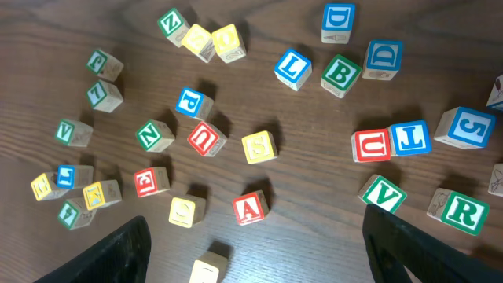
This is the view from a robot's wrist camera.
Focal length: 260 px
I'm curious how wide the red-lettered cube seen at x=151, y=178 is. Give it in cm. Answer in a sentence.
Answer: The red-lettered cube seen at x=151, y=178 is roughly 4.0cm across.
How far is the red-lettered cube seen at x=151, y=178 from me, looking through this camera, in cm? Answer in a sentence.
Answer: The red-lettered cube seen at x=151, y=178 is at a depth of 30.9cm.
